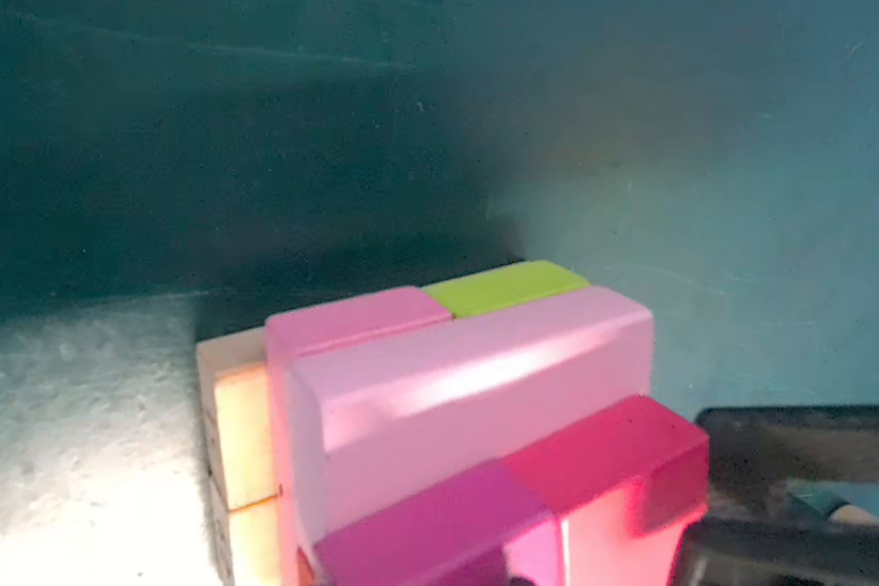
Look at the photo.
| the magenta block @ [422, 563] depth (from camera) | 9.3cm |
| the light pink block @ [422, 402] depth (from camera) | 10.4cm |
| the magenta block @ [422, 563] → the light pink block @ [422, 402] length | 1.9cm |
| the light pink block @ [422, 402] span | 6.2cm |
